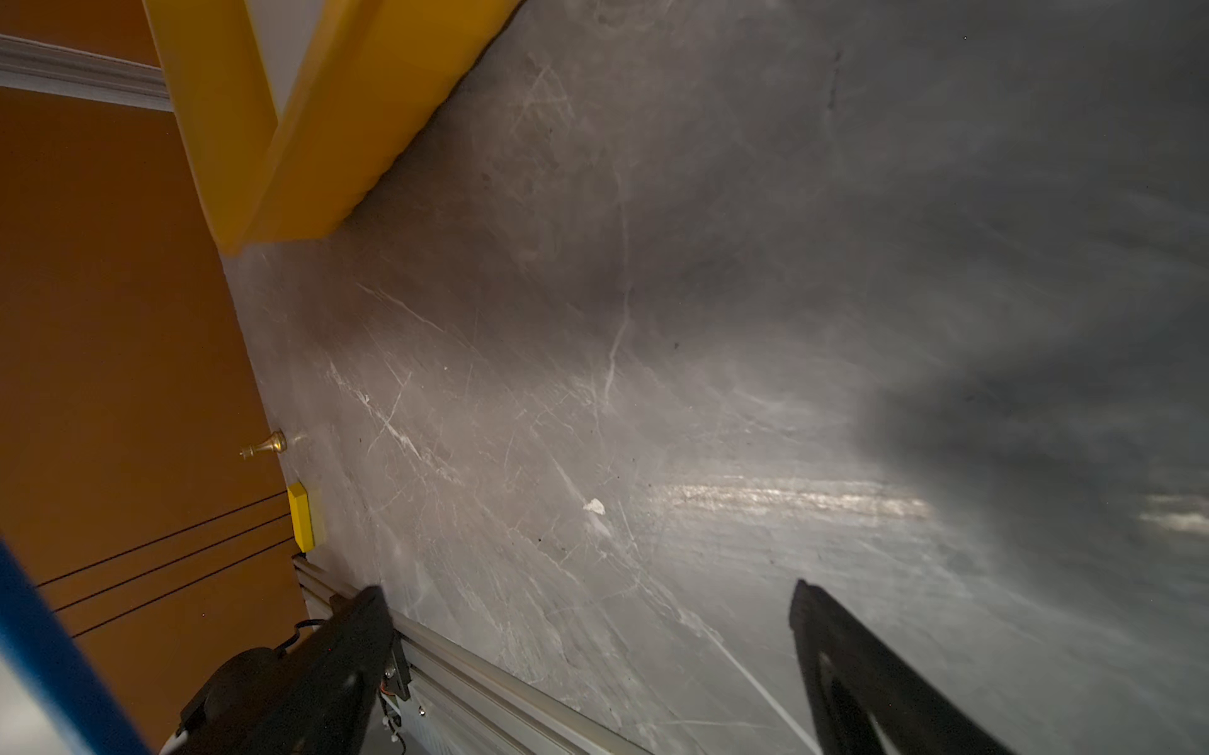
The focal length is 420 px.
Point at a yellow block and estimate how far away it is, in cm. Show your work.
Location: (300, 504)
Endpoints: (295, 482), (307, 552)
Apparent size = √((307 - 295)² + (552 - 482)²) = 71 px
True size ≈ 9.5 cm
Distance from the camera = focal length × true size / apparent size = 420 × 9.5 / 71 = 56.2 cm
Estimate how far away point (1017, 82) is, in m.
0.091
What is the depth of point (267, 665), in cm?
44.2
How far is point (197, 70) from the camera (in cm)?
30.3
